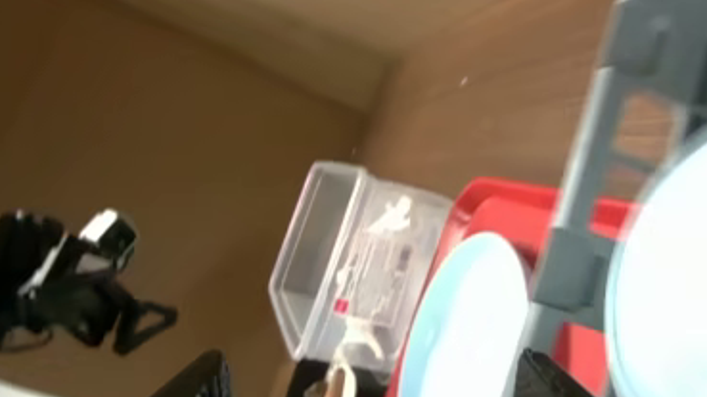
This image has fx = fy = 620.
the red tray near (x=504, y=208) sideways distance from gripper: Right 10.2 cm
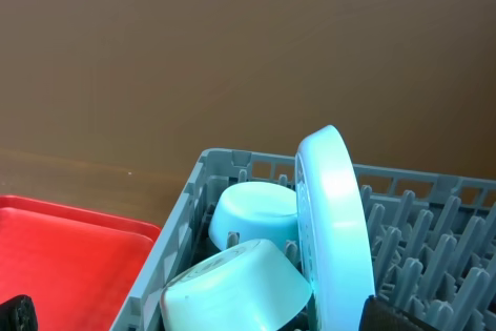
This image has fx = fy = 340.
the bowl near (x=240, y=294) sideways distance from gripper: Right 2.5 cm
